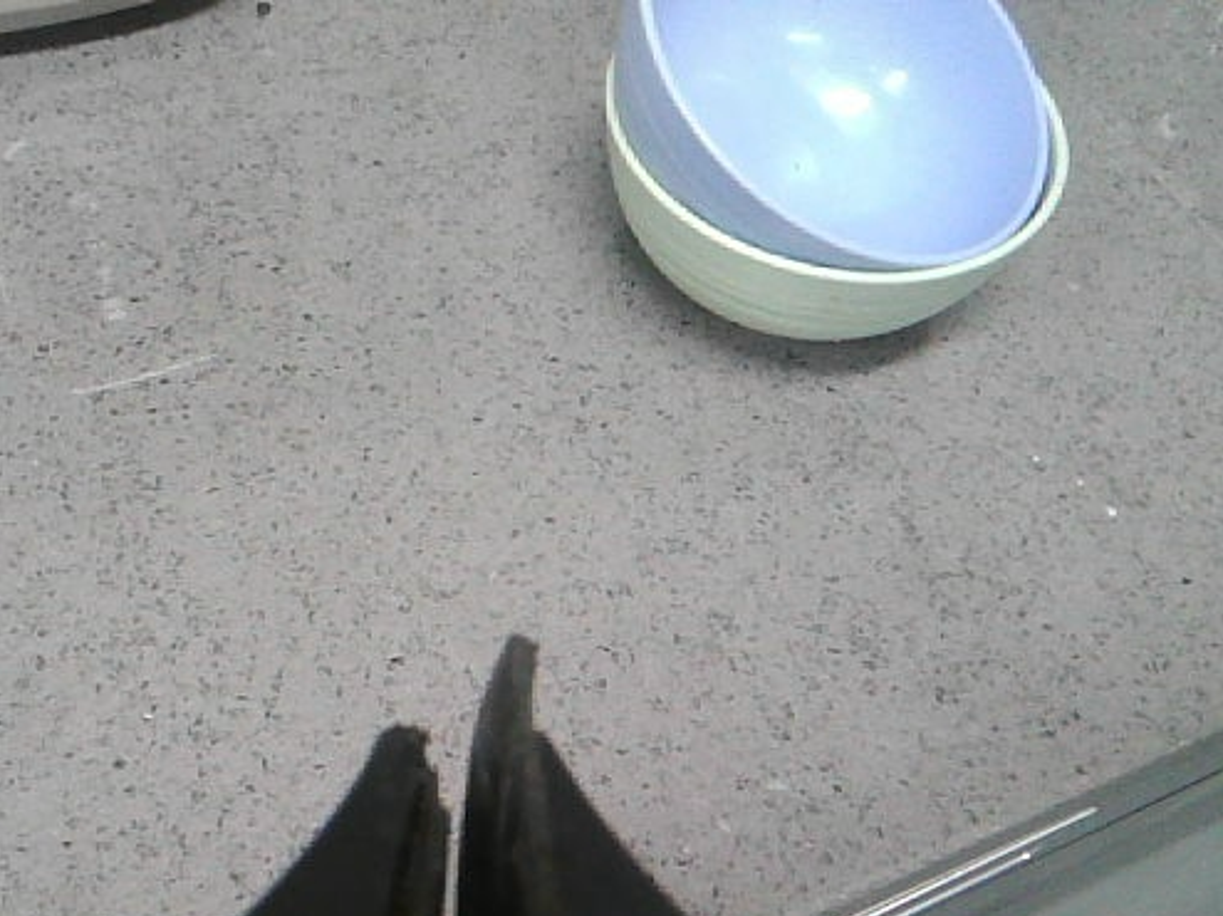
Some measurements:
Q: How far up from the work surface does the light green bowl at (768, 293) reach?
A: It stands 55 millimeters high.
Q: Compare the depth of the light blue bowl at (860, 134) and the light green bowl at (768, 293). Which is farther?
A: Probably the light blue bowl.
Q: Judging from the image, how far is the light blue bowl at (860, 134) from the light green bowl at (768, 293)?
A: Approximately 113 millimeters.
